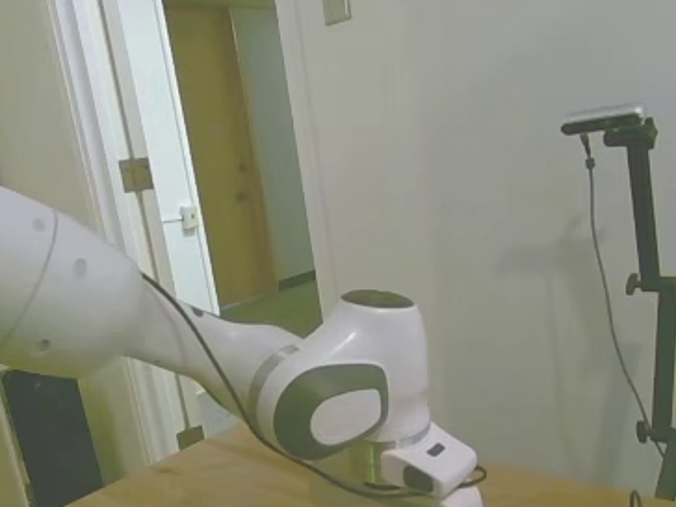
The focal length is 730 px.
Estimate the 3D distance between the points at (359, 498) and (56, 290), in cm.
40.2
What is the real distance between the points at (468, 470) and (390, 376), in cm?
12.0
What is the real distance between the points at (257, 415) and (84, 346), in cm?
18.9
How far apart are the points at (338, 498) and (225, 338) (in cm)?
21.9
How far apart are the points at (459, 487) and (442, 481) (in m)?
0.03
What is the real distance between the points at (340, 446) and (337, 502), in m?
0.18
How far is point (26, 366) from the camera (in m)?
0.48
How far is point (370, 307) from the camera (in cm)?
64.4
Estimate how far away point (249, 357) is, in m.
0.66
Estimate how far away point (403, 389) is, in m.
0.66
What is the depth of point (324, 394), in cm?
60.1
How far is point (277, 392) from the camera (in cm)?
60.8
